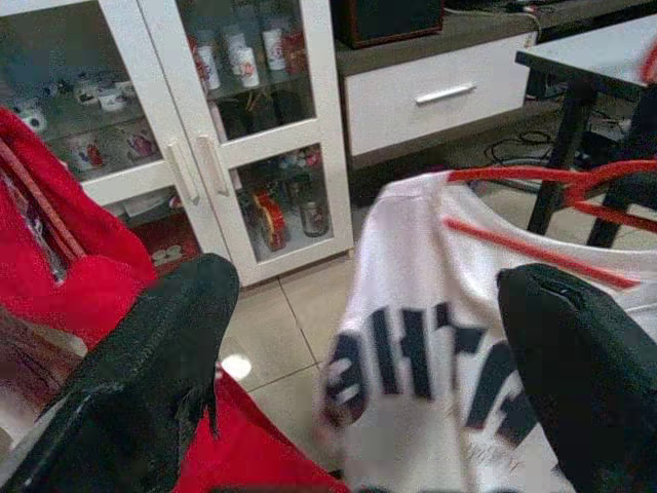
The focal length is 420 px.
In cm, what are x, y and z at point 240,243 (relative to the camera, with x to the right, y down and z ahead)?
(-24.4, -1.4, 110.4)

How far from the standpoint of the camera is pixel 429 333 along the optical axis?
39.1cm

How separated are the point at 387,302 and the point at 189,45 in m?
0.686

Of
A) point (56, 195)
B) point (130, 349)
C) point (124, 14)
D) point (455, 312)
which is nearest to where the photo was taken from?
point (130, 349)

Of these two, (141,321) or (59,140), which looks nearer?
(141,321)

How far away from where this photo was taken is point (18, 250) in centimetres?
22.7

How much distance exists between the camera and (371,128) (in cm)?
107.7

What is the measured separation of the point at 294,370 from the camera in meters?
1.038

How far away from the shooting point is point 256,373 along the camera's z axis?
1041mm

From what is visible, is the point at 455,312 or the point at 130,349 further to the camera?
the point at 455,312

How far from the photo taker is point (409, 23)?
3.259ft

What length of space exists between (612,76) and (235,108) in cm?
73.5

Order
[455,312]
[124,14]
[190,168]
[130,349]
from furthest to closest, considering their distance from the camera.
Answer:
1. [190,168]
2. [124,14]
3. [455,312]
4. [130,349]

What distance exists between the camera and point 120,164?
1024 mm

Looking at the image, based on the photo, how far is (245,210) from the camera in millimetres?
1143

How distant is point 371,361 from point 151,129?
71.7 centimetres

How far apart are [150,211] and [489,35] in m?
0.948

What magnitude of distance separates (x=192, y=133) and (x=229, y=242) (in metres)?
0.303

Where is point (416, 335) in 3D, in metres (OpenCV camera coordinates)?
(0.078, 0.081, 0.395)

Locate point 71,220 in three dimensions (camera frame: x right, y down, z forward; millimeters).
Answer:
(-180, -20, 286)

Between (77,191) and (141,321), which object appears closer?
(141,321)

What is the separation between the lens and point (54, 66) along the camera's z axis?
894 millimetres

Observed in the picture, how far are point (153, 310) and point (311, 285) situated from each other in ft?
3.818
